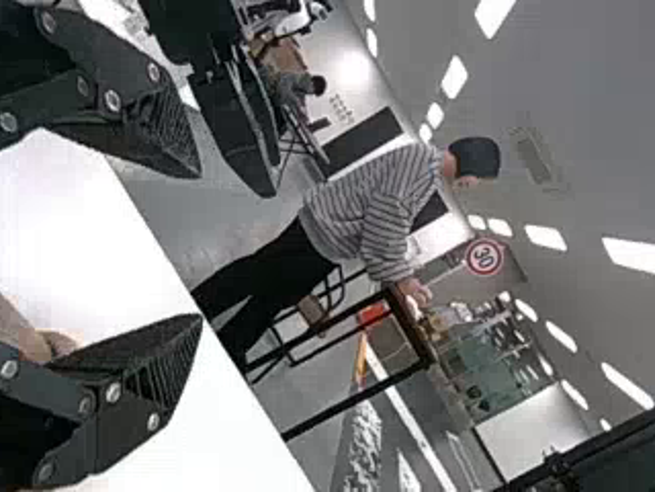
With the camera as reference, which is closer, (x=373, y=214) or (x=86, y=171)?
(x=86, y=171)

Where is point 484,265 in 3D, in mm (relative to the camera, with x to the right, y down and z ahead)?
(1928, 239, 5338)

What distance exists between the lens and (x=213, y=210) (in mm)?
3380

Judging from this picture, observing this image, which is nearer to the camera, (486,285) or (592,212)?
(592,212)

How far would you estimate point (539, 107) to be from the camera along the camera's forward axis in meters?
3.950

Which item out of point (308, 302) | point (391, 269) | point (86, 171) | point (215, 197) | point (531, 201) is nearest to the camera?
point (86, 171)

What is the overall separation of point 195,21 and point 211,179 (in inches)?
141.49

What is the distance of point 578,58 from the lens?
3.017 meters

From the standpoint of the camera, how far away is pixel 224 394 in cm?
52.7

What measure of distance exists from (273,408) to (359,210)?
4.280ft

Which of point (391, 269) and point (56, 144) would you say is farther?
point (391, 269)

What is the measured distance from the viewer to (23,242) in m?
0.384

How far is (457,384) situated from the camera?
9458 mm

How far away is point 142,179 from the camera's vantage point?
264.0cm

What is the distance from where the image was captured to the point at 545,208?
204.52 inches

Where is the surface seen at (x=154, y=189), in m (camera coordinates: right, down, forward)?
(-1.017, -0.333, 2.700)

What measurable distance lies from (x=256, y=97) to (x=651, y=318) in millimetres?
5019

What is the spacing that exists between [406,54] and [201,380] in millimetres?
7169

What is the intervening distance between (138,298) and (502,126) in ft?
17.263

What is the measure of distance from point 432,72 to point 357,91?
2.309 meters

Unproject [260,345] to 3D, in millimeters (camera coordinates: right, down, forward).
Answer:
(-403, 609, 2766)

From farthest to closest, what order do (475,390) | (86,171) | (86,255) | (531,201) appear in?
(475,390), (531,201), (86,171), (86,255)

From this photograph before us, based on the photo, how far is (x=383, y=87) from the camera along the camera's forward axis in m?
8.450
